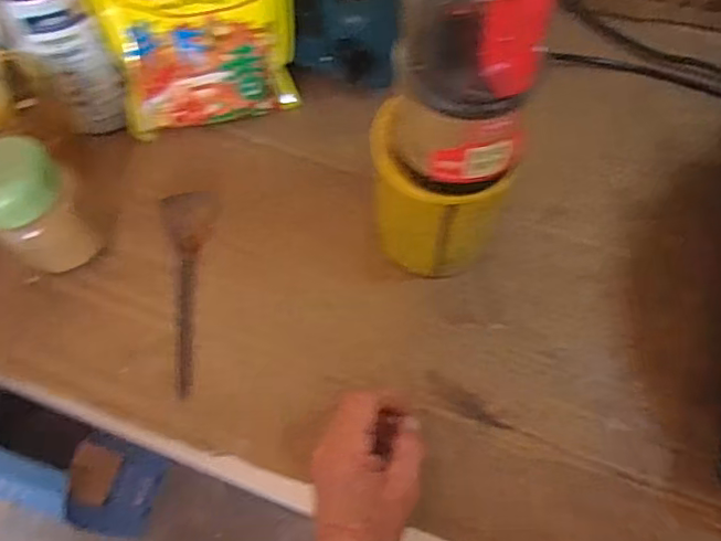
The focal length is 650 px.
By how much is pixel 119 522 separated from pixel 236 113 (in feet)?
2.567

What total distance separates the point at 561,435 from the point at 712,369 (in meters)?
0.122

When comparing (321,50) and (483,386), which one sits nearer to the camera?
(483,386)

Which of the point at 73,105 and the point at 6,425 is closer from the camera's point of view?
the point at 73,105

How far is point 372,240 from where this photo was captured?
55.6 centimetres

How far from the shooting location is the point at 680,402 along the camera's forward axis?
1.622 feet

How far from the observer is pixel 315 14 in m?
0.552

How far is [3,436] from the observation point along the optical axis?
35.62 inches

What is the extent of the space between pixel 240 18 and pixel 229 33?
2.2 centimetres

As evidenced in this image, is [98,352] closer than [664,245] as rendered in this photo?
Yes

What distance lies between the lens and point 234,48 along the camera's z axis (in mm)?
549

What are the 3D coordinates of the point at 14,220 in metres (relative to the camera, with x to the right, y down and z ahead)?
(-0.256, -0.037, 0.471)

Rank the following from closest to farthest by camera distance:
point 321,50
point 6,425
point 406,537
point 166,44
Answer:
point 406,537
point 166,44
point 321,50
point 6,425

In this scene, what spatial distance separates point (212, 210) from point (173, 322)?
0.358 feet

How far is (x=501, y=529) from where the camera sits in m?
0.481

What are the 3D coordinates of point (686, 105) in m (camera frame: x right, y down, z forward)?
(0.307, -0.156, 0.617)

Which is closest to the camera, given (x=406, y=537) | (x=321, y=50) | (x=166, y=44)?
(x=406, y=537)

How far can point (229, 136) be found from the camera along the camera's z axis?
1.980 ft

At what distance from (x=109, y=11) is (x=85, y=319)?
248mm

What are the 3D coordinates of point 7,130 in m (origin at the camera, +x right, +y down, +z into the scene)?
(-0.319, -0.126, 0.570)

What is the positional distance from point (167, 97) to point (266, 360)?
250 millimetres

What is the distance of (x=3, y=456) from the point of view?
0.903m

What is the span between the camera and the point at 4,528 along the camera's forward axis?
1192mm
